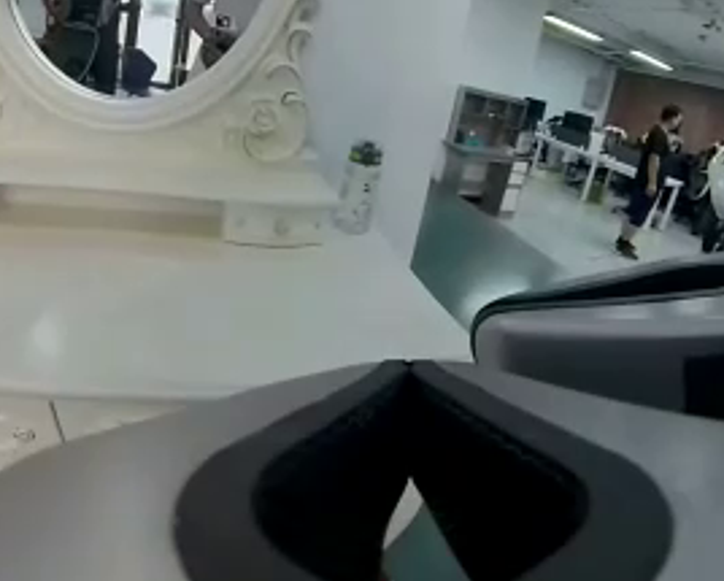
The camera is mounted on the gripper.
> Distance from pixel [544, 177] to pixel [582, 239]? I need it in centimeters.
I'd say 182.3cm.
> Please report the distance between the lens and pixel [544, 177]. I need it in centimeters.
It's roughly 504.4cm from the lens.
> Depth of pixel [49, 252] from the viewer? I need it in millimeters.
Pixel [49, 252] sits about 507mm away.
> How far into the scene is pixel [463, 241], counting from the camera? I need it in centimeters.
About 295.4cm from the camera.
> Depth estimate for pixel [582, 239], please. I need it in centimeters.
I'd say 359.5cm.
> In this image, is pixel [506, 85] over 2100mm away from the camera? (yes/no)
yes
